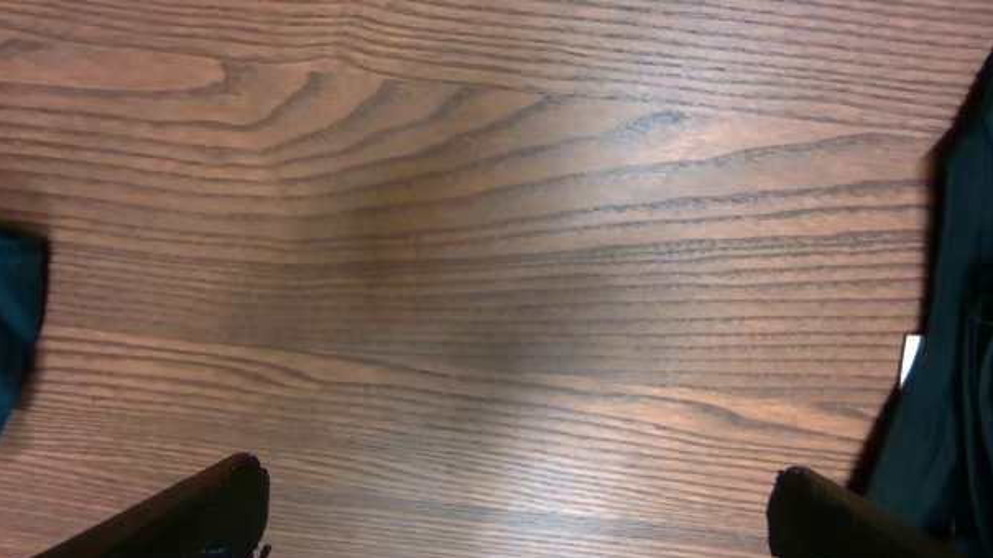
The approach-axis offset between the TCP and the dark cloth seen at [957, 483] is 4.5 inches.
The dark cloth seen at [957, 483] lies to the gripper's right.
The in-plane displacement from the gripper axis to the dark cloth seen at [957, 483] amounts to 8.0 inches to the right and 4.5 inches down.
